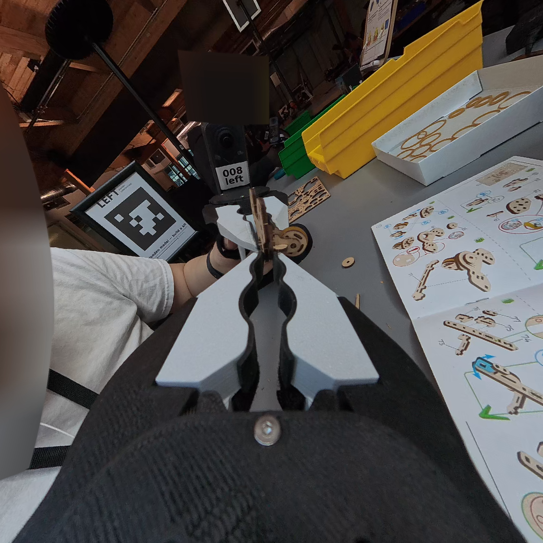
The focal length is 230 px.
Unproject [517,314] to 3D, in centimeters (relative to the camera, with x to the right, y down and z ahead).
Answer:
(14.1, 2.5, 13.1)

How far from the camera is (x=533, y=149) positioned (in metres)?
0.216

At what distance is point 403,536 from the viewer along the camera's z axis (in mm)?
37

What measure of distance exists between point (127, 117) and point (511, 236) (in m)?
5.964

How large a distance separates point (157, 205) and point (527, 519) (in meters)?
0.910

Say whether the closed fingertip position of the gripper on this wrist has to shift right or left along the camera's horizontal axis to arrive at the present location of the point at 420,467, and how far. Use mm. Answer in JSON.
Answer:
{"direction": "right", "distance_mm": 31}

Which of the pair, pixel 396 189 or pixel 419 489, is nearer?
pixel 419 489

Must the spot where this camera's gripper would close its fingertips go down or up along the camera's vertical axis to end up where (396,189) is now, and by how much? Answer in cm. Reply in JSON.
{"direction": "up", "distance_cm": 10.1}

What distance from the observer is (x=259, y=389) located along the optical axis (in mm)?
218

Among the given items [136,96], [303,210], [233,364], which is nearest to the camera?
[233,364]

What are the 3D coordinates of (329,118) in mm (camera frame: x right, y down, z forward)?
(145, -380, 567)

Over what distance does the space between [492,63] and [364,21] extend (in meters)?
5.836

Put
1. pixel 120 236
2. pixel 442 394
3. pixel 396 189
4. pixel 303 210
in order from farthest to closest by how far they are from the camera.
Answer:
pixel 120 236
pixel 303 210
pixel 396 189
pixel 442 394

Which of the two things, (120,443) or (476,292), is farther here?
(476,292)

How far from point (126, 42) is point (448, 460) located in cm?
581.5

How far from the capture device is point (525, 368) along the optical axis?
0.114m

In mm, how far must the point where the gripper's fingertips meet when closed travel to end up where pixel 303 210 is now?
351

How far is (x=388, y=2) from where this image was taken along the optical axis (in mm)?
795

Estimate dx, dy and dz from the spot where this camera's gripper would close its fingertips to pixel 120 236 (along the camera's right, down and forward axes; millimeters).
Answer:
(-486, -100, 581)

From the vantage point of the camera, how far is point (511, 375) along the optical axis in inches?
4.54

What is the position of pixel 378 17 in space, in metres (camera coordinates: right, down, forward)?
(0.414, -0.977, 0.878)

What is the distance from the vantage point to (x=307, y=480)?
43 mm

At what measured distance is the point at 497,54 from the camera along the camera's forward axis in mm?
431

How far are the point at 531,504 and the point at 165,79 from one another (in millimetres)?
5887

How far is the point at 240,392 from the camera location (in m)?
0.213

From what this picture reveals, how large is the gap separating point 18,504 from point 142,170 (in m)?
0.793

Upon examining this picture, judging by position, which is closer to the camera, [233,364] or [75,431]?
[233,364]
